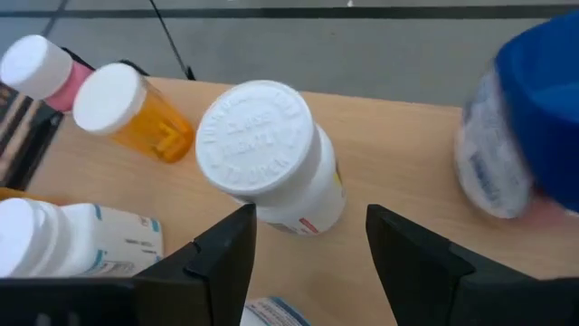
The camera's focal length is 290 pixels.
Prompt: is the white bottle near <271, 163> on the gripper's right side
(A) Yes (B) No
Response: B

